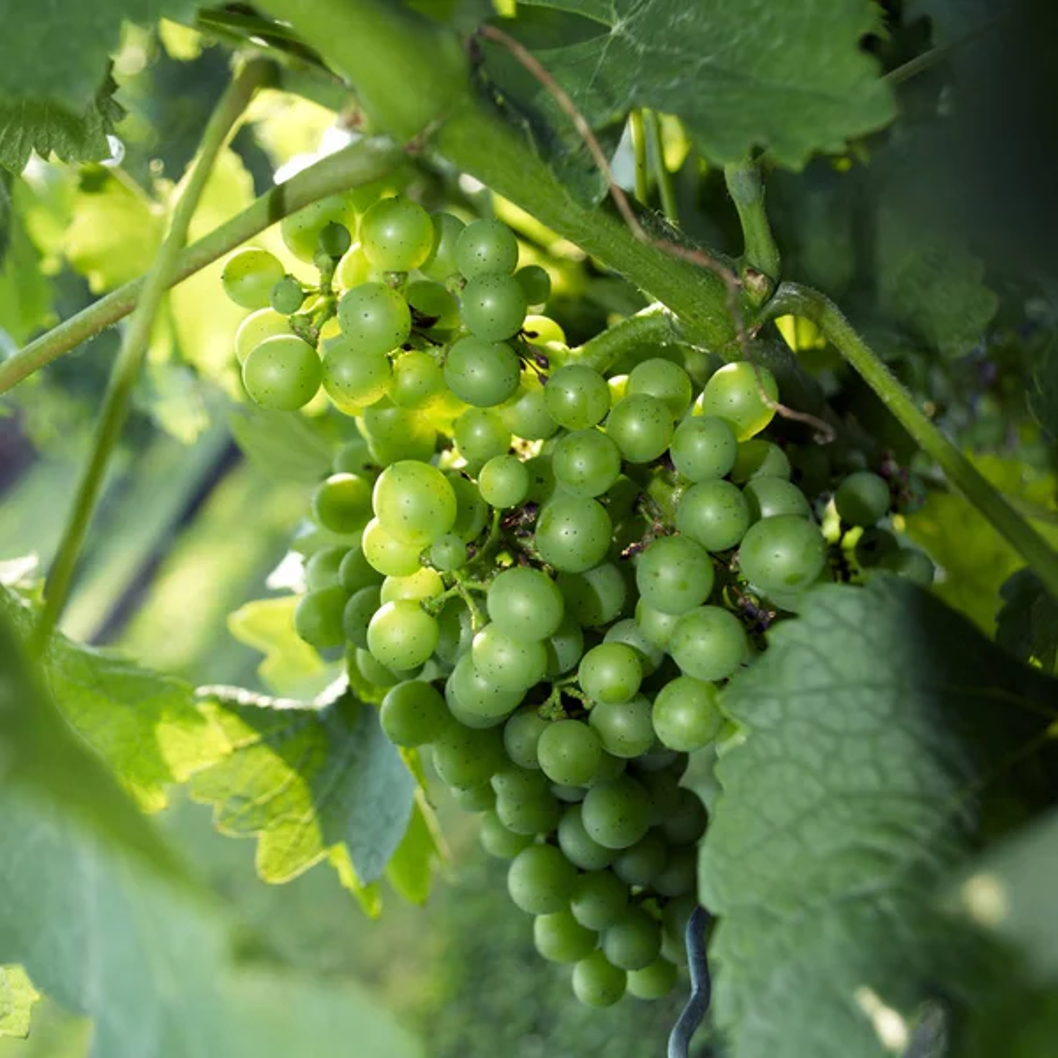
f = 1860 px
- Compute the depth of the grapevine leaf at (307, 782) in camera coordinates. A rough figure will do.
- 394 mm
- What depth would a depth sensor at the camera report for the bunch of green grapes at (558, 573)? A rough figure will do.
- 331 mm
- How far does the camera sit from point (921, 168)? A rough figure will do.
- 382 mm
